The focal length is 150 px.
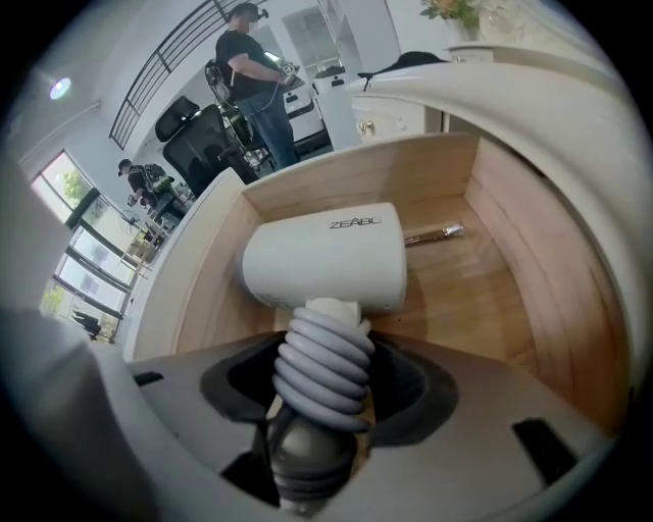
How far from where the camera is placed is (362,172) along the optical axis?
0.13 metres

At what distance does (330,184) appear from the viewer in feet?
0.46

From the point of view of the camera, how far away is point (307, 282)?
0.09 m

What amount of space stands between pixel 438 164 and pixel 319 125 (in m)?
2.48

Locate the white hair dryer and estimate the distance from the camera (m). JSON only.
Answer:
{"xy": [328, 255], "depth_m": 0.085}

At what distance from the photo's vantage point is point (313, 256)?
8.8cm

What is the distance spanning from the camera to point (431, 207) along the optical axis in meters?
0.13

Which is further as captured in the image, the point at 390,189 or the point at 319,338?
the point at 390,189

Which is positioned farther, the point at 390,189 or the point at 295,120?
the point at 295,120

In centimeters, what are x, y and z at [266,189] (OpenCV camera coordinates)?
(-6.2, -7.2, 14.6)

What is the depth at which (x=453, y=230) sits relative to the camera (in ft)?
0.38

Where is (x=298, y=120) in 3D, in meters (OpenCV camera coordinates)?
(-0.387, -1.880, 1.671)

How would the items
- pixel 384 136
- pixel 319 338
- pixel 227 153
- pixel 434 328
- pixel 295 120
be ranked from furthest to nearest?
1. pixel 295 120
2. pixel 227 153
3. pixel 384 136
4. pixel 434 328
5. pixel 319 338

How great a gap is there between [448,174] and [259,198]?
0.20m

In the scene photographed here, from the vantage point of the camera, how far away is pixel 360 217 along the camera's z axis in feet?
0.30

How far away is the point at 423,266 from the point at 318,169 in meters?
0.12

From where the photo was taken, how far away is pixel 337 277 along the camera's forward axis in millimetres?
83

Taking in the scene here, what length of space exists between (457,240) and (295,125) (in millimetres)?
2496
